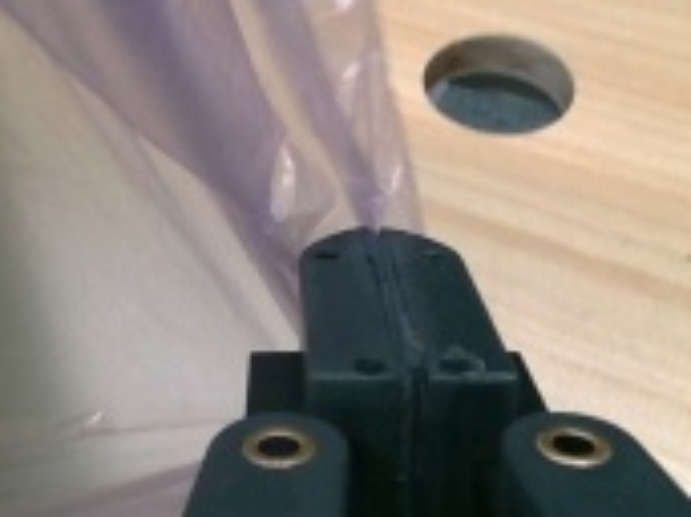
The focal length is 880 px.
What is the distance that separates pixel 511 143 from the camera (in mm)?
281

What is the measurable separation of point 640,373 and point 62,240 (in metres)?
0.150

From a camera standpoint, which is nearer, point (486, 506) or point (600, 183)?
point (486, 506)

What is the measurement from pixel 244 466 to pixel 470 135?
23.0cm

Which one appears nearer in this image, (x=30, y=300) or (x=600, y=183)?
(x=30, y=300)

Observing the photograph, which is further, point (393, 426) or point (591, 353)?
point (591, 353)

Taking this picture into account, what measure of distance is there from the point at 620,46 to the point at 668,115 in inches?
1.43

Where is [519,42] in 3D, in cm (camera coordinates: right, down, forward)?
(6.1, -7.7, 31.2)

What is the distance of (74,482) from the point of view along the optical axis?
19.7cm

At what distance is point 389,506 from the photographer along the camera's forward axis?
0.078 metres

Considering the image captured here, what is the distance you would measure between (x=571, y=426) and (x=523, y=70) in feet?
0.823

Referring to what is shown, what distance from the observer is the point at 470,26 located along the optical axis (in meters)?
0.317

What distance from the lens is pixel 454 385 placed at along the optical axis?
7.6 cm

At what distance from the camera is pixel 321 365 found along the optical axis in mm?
78

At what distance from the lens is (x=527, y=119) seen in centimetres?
29.6

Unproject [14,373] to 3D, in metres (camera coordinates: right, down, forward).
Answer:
(-0.080, 0.028, 0.208)

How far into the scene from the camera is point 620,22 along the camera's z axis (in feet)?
1.044

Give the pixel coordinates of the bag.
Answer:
[151,10]
